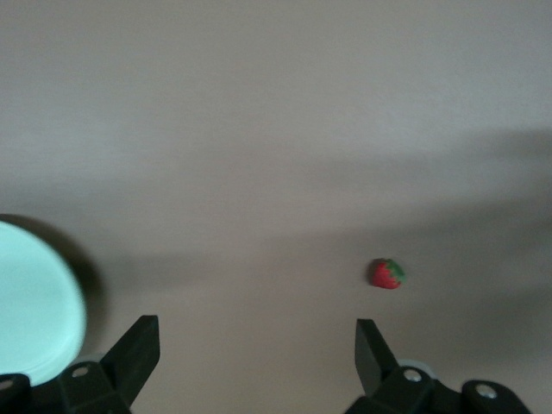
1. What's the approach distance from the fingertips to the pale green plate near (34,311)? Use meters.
About 0.181 m.
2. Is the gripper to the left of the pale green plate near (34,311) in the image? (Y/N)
N.
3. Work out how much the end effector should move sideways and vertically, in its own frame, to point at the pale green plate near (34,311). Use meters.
Left 0.248 m; down 0.061 m.
